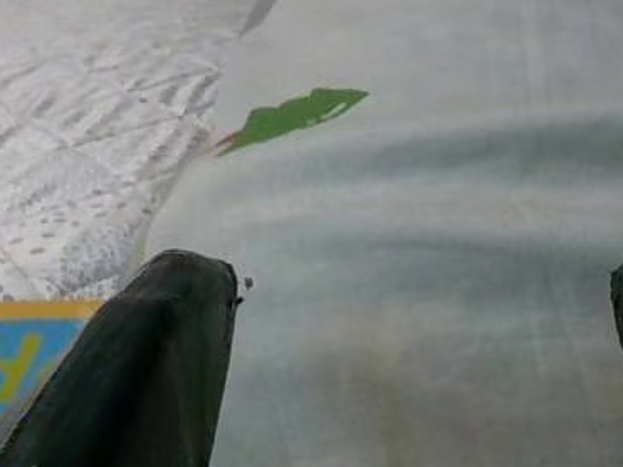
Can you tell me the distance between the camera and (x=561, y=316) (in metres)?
0.146

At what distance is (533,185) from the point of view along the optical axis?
157mm

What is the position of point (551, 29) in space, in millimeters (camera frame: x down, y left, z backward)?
(-62, -72, -200)

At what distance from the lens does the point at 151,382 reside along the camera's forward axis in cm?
7.0

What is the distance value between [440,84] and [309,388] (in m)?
0.094

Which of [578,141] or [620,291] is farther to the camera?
[578,141]

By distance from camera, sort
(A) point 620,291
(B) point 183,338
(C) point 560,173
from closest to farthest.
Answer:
(B) point 183,338 < (A) point 620,291 < (C) point 560,173

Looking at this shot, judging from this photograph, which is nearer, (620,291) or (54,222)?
(620,291)

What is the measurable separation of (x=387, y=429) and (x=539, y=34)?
12.5 centimetres

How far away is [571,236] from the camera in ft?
0.487

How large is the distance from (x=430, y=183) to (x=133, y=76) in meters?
0.621

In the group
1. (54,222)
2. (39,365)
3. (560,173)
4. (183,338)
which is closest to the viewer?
(183,338)

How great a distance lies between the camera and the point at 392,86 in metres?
0.206

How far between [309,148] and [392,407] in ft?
0.249

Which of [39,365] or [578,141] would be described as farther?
[39,365]

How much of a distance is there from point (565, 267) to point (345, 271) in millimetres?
51

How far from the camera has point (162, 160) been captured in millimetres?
547

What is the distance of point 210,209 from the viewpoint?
0.193m

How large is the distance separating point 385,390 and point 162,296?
0.283 ft

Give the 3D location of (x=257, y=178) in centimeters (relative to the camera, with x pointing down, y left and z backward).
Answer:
(-1.5, 1.5, -19.2)

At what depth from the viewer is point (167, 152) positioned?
0.559m

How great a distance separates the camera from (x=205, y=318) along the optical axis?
89 millimetres

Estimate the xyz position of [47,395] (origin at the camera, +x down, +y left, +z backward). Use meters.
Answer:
(0.015, 0.024, -0.066)
